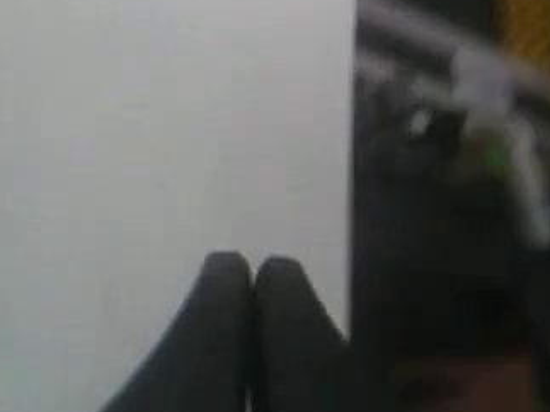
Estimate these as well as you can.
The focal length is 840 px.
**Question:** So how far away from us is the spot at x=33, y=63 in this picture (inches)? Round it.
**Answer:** 15

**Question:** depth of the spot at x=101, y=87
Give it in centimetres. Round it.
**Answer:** 40

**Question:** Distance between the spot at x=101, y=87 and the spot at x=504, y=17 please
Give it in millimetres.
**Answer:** 1678

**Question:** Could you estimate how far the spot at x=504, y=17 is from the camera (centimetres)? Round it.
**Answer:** 192

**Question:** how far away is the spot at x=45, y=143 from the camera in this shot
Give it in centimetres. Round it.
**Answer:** 38

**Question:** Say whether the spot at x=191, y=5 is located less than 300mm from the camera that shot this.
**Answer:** No.

